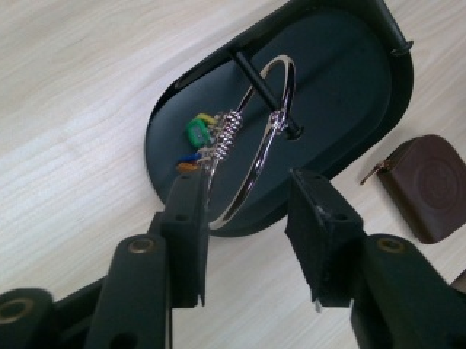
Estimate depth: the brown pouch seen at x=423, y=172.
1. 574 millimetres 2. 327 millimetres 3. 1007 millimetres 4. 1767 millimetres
2. 327 millimetres
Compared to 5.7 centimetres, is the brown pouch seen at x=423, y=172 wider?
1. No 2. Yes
2. Yes
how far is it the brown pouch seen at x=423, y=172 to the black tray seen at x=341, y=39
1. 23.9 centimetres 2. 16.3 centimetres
2. 16.3 centimetres
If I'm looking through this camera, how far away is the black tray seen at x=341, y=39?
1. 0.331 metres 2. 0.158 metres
1. 0.331 metres
